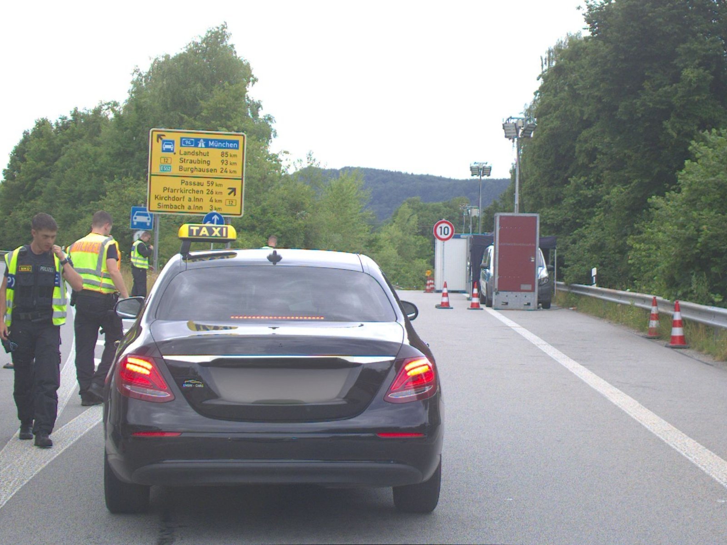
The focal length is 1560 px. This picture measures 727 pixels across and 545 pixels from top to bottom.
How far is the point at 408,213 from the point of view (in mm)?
44043

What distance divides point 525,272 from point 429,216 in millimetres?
3172

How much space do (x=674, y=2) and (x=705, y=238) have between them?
1779 cm

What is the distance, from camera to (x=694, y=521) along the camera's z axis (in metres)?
8.78

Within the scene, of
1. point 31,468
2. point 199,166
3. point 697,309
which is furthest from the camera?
point 199,166

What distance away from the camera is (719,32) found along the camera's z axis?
140 ft

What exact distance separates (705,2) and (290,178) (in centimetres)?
2687

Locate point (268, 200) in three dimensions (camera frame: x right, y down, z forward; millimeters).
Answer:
(-3985, -3007, 65621)

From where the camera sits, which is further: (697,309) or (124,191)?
(124,191)

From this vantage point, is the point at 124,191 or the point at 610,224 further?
the point at 124,191

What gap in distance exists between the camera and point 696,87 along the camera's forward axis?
138ft

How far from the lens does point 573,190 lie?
62.2 m

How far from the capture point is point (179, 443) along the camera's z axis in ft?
24.9

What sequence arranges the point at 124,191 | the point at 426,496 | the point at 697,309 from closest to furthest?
the point at 426,496
the point at 697,309
the point at 124,191

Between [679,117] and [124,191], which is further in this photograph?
[124,191]

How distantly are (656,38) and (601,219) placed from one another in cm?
1589

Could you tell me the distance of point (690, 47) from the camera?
43.2 meters

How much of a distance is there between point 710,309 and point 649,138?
2041 cm

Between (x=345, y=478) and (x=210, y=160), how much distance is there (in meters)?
46.9

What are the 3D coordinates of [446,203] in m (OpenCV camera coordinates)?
(2.35, -1.94, 44.00)

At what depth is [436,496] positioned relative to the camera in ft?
27.4

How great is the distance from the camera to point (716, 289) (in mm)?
26644

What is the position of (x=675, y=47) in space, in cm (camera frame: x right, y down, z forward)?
(876, -628, 4362)
